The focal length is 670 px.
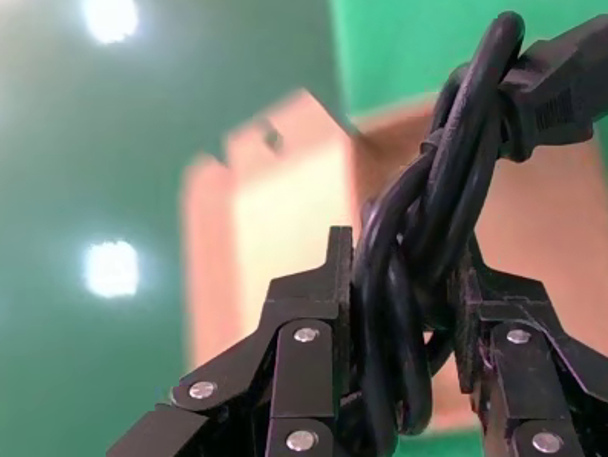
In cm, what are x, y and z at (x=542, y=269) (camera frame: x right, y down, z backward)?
(17.6, 3.0, -47.6)

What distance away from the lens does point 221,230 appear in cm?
62.3

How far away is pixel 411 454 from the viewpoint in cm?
51.0

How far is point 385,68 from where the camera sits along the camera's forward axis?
0.571 meters

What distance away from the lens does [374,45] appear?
1.900 feet

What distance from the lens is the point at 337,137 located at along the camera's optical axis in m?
0.549

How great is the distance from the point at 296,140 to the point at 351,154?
0.064m

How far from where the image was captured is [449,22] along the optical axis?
547 mm

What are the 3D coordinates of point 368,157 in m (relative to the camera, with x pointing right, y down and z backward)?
(0.055, -0.059, -0.556)

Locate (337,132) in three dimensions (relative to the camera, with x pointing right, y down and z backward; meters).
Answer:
(0.029, -0.078, -0.550)

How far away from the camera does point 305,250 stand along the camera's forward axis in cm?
55.8

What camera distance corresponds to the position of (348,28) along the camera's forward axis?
1.953 feet

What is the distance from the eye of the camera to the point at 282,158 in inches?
23.16
